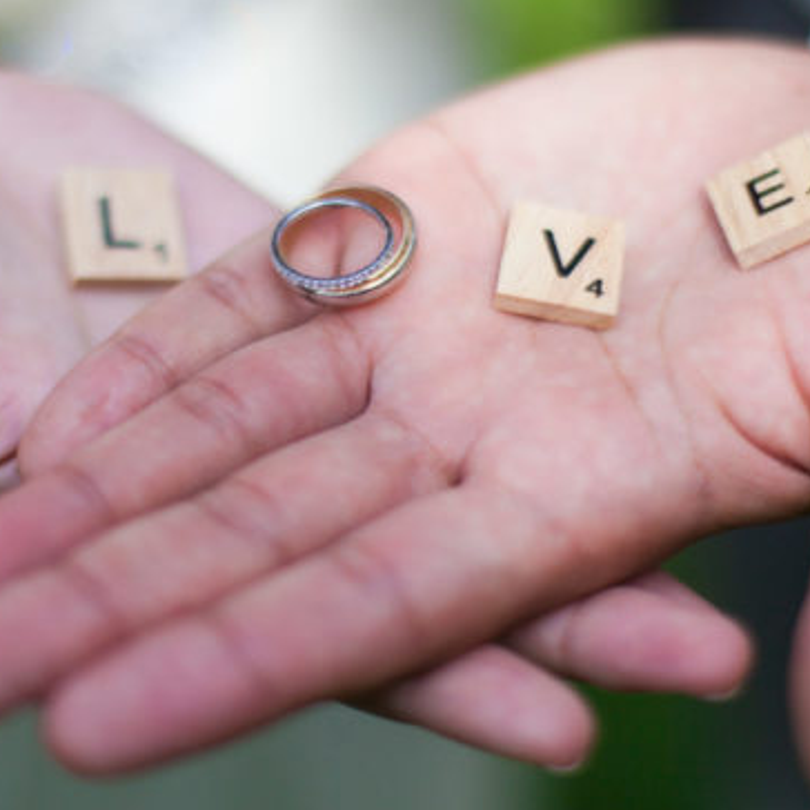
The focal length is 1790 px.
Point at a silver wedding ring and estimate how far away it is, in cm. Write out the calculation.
Pixel: (363, 274)
Endpoints: (274, 265), (415, 230)
Size in the image = sqrt((415 - 274)^2 + (265 - 230)^2) = 145 px
True size: about 2.2 cm
Depth = focal length * true size / size in the image = 1790 * 2.2 / 145 = 27.2 cm
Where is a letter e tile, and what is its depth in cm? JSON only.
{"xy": [775, 201], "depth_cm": 27.0}
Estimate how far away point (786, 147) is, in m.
0.288
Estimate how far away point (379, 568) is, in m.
0.232
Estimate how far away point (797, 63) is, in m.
0.308
